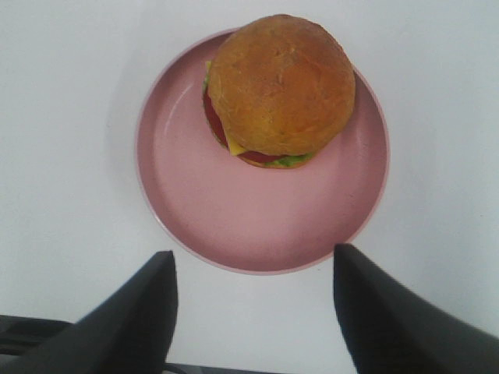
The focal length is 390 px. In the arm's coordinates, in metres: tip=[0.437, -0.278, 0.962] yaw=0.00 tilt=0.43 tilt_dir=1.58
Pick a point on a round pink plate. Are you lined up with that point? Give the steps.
Round pink plate: pixel (257, 226)
Going straight down, the gripper lands at: (243, 224)
Gap right in the picture ≈ 0.012 m
Gap up in the picture ≈ -0.002 m
Picture right, in the arm's axes = (cos(yaw), sin(yaw)) = (cos(0.00), sin(0.00)) = (1.000, 0.000)
Picture up, in the arm's axes = (-sin(yaw), cos(yaw)) = (0.000, 1.000)
Move = gap right × picture right + gap up × picture up = 0.012 × (1.000, 0.000) + (-0.002) × (0.000, 1.000) = (0.012, -0.002) m
New position = tip + move = (0.437, -0.278) + (0.012, -0.002) = (0.449, -0.280) m
Distance to move = √(0.012² + (-0.002)²) = 0.012 m
Lined up (within 0.02 m)? 0.012 < 0.02, so yes
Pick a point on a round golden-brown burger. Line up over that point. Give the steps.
Round golden-brown burger: pixel (280, 87)
Going straight down, the gripper lands at: (243, 224)
Gap right in the picture ≈ 0.021 m
Gap up in the picture ≈ 0.094 m
Picture right, in the arm's axes = (cos(yaw), sin(yaw)) = (cos(0.00), sin(0.00)) = (1.000, 0.000)
Picture up, in the arm's axes = (-sin(yaw), cos(yaw)) = (0.000, 1.000)
Move = gap right × picture right + gap up × picture up = 0.021 × (1.000, 0.000) + 0.094 × (0.000, 1.000) = (0.021, 0.094) m
New position = tip + move = (0.437, -0.278) + (0.021, 0.094) = (0.458, -0.184) m
Distance to move = √(0.021² + 0.094²) = 0.096 m
Lined up to begin with (within 0.02 m)? 0.096 ≥ 0.02, so no
